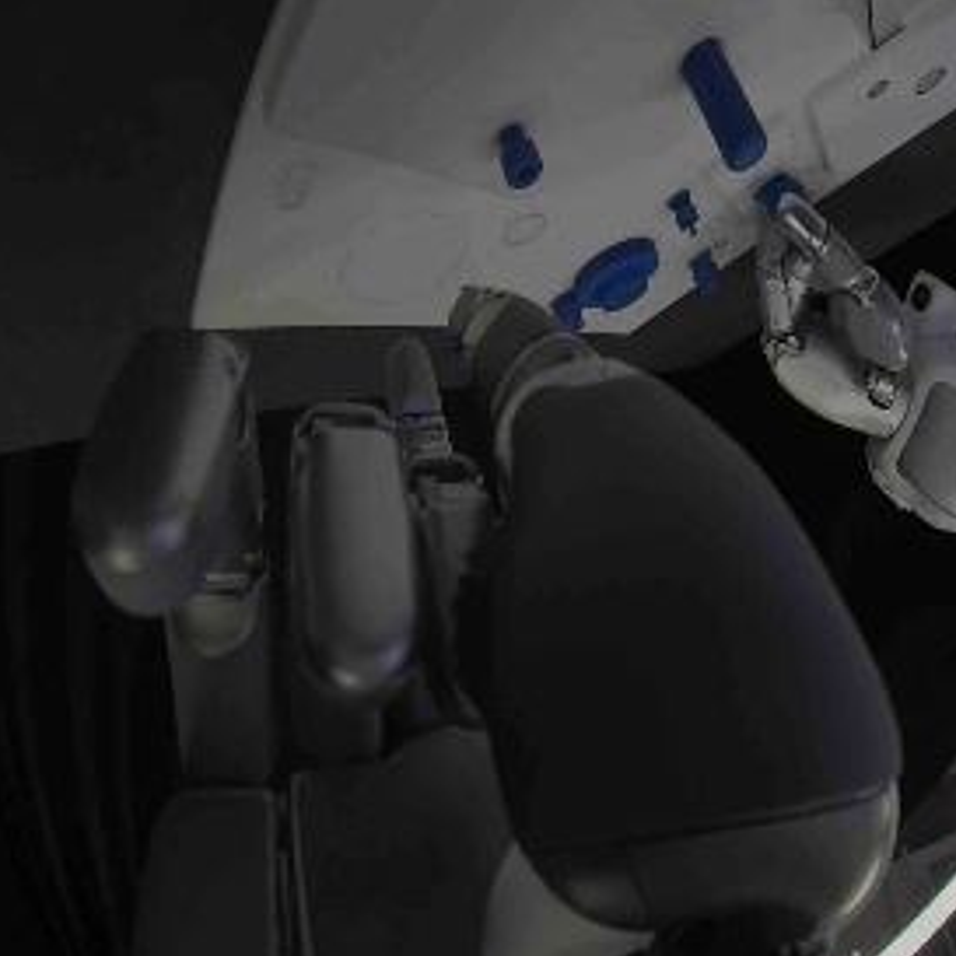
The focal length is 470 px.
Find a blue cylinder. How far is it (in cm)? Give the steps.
Position in the image: (719, 96)
Edges: (695, 45), (754, 164)
Apparent size = sqrt((754 - 695)^2 + (164 - 45)^2) = 133 px
Physical size: about 4.3 cm
Distance from the camera = focal length * physical size / apparent size = 470 * 4.3 / 133 = 15.2 cm
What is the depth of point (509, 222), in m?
0.231
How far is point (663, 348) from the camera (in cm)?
65.9
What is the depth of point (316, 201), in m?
0.165
